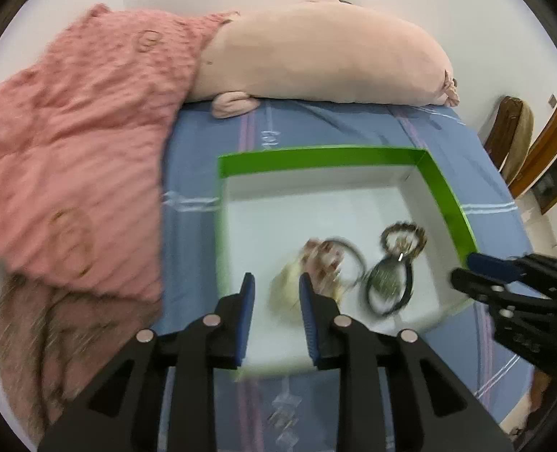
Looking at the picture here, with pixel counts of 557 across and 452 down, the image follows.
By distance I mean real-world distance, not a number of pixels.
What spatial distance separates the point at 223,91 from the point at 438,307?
47.2cm

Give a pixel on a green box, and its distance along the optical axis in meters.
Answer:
(311, 159), 0.238 meters

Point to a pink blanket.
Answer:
(77, 156)

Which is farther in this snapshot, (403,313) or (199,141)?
(199,141)

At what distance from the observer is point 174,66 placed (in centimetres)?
25.4

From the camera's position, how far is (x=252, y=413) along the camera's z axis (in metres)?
0.16

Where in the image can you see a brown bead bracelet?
(403,235)

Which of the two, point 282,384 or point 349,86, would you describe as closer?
point 282,384

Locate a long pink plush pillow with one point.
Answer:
[329,58]

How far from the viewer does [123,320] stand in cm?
16.9

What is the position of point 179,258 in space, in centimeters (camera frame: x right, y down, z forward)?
(-11.4, 3.7, 23.4)

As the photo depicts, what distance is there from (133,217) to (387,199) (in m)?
0.32

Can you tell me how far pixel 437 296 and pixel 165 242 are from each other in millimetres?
346

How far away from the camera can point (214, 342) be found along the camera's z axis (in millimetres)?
70

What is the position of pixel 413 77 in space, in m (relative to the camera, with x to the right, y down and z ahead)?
(0.277, -0.301, 0.314)

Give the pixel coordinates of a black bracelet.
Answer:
(391,286)

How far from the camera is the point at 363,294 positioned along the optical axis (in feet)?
0.74

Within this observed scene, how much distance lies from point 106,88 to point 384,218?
1.369 feet

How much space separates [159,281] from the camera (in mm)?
208

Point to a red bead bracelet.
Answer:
[320, 251]

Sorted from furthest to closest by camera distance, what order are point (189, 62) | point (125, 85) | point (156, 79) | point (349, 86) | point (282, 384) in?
point (349, 86) > point (189, 62) > point (156, 79) > point (125, 85) > point (282, 384)

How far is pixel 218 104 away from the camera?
0.32 meters

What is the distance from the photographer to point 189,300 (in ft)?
0.70
